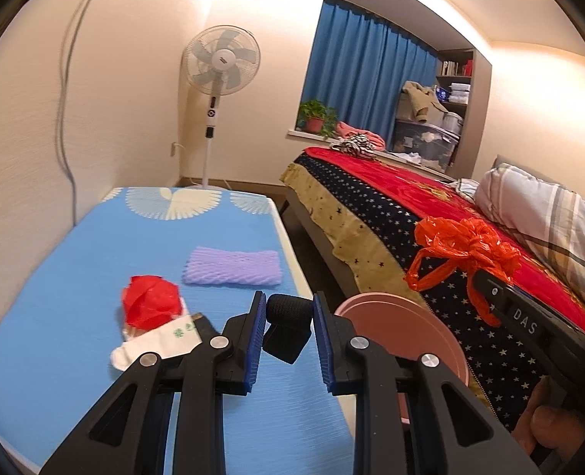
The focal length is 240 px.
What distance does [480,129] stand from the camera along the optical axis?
1.911 meters

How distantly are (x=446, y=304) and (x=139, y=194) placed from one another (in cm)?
76.1

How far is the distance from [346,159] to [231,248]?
0.707m

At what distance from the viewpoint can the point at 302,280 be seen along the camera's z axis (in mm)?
372

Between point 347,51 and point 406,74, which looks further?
point 406,74

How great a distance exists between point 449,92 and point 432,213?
9.133 feet

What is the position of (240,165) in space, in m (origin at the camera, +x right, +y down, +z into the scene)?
(-0.378, -0.521, 1.635)

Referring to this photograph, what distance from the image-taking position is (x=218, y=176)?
1623mm

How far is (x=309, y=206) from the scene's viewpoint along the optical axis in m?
1.015

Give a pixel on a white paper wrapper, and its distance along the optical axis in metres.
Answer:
[156, 342], 0.191 metres

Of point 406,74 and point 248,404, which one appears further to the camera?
point 406,74

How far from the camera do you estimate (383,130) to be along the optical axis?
237.6 cm

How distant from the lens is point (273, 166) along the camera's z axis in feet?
5.643

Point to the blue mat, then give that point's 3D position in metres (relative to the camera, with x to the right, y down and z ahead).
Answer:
(99, 257), at (-0.329, 0.034, 0.302)

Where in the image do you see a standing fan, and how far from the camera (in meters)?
(221, 66), 0.984 meters

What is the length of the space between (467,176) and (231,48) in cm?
271.1

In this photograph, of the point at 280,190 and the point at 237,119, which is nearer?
the point at 237,119

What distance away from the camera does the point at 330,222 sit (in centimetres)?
81.3

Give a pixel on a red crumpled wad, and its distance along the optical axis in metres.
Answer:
(150,301), 0.228 metres

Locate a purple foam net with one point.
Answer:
(233, 267)

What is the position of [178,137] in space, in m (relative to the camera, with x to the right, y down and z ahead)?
(-0.733, -0.650, 1.301)

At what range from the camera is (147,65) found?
538mm
